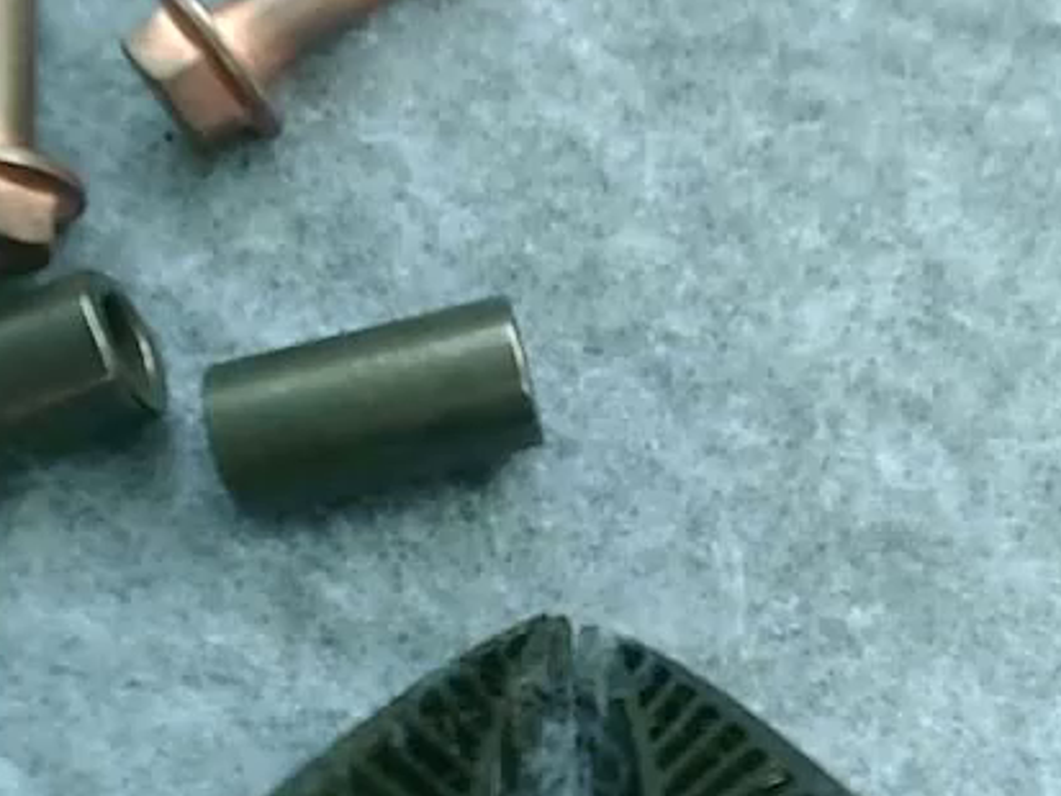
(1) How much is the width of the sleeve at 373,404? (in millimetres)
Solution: Around 19 millimetres.
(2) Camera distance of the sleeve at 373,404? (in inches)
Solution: Around 5.0 inches.
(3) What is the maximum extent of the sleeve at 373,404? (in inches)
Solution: Around 1.4 inches.
